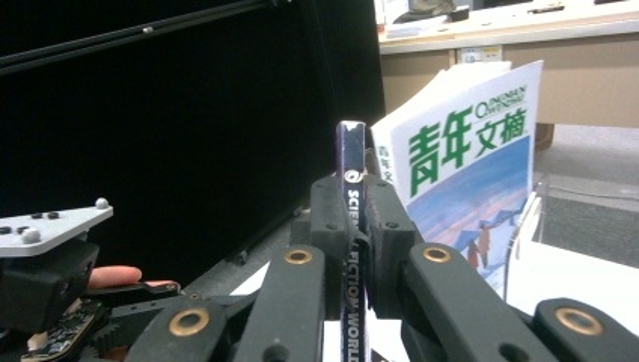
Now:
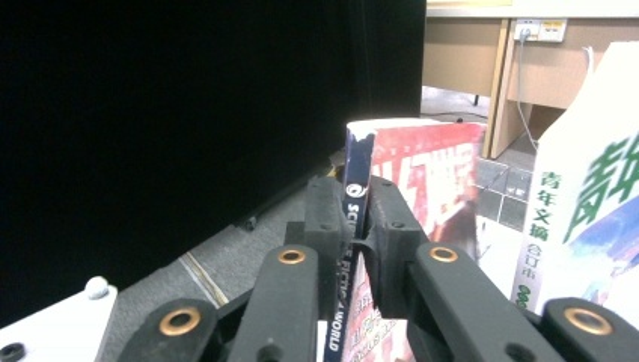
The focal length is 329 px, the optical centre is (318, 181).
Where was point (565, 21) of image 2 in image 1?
[501, 47]
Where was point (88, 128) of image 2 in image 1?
[83, 179]
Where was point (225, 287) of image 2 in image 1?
hidden
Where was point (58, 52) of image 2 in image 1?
[56, 115]
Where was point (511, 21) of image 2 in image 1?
[457, 51]
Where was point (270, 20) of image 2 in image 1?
[242, 70]
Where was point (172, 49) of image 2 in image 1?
[156, 103]
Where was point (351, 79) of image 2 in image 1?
[324, 114]
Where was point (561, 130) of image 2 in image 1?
[387, 120]
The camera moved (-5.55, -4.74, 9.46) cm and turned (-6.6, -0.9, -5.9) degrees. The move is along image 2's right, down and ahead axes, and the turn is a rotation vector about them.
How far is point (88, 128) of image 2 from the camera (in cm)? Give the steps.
Match in image 1: (83, 179)
Lens distortion: small
With the camera's turn undone = (83, 179) rotated by (6.6, 0.9, 5.9) degrees = (91, 117)
Disparity in y = 117 - 128 = -11 px
Pixels from centre = 117 - 181 = -64 px
Depth = (focal length · move down - pixels from centre · move ahead) / disparity = (329 · (-4.74) - (-64) · 9.46) / (-11) = (-1559.46 - (-605.44)) / (-11) = -954.02 / (-11) = 86.7 cm
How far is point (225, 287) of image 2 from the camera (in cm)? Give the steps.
Match in image 1: hidden, so can't triangulate
Depth ≈ 120.5 cm
